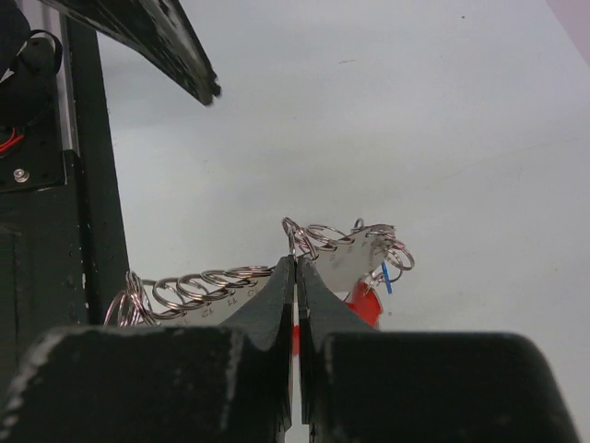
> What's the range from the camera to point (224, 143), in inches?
16.9 in.
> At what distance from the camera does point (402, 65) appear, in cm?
51.2 cm.
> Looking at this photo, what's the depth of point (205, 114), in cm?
43.9 cm.
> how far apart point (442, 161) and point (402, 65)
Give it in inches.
6.2 in.
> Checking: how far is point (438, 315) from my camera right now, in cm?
39.2 cm.
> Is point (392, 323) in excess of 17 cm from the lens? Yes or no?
Yes.
